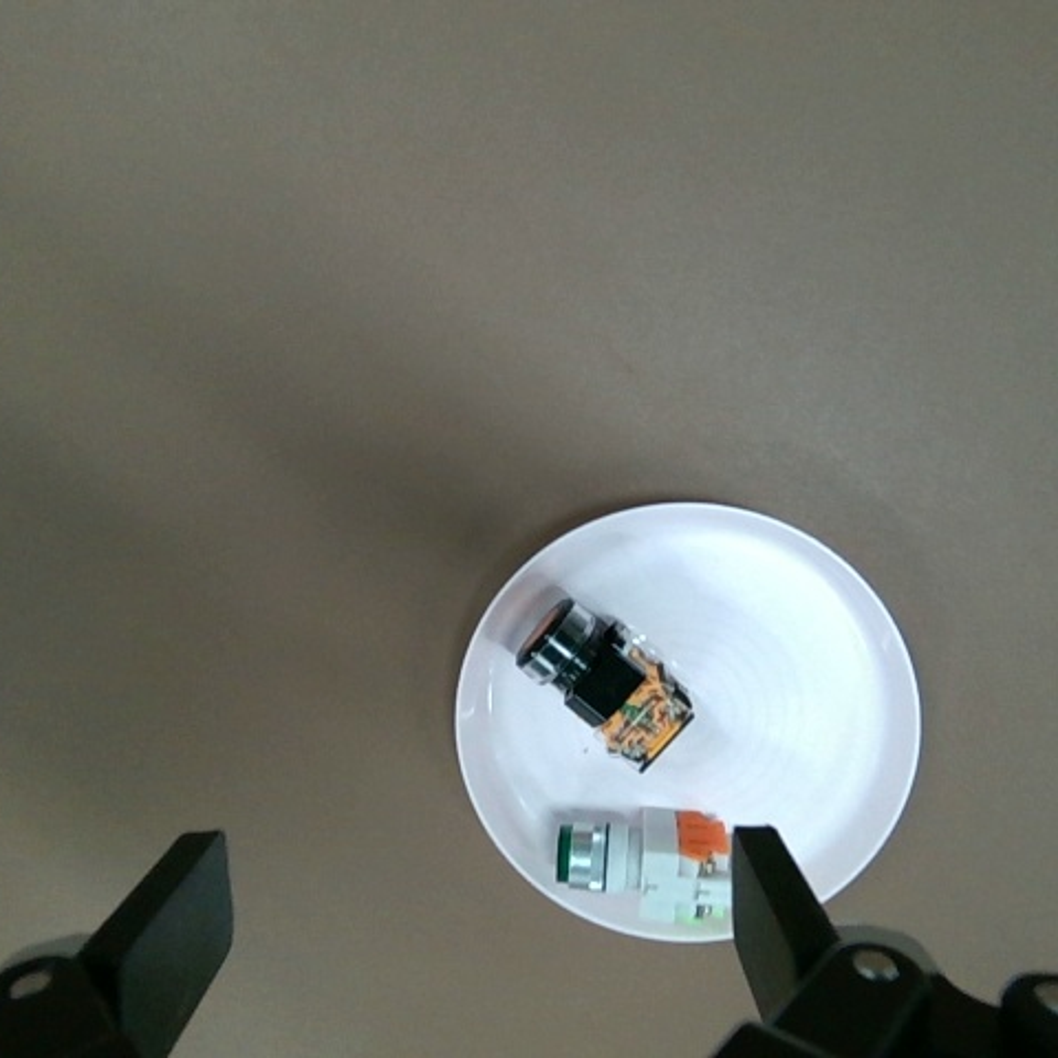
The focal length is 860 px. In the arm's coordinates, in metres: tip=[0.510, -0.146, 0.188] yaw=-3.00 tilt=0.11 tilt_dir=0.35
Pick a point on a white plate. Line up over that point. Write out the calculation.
White plate: pixel (787, 655)
Spot straight below the gripper: (552, 624)
Offset right in the picture ≈ 0.094 m
Offset up in the picture ≈ -0.016 m
Picture right, in the arm's axes = (cos(yaw), sin(yaw)) = (cos(-3.00), sin(-3.00)) = (-0.990, -0.141)
Picture up, in the arm's axes = (-sin(yaw), cos(yaw)) = (0.141, -0.990)
Move = offset right × picture right + offset up × picture up = 0.094 × (-0.990, -0.141) + (-0.016) × (0.141, -0.990) = (-0.095, 0.003) m
Goal = tip + move = (0.510, -0.146) + (-0.095, 0.003) = (0.415, -0.143) m
Distance to move = √((-0.095)² + 0.003²) = 0.095 m
Lined up already (within 0.02 m)? 0.095 ≥ 0.02, so no
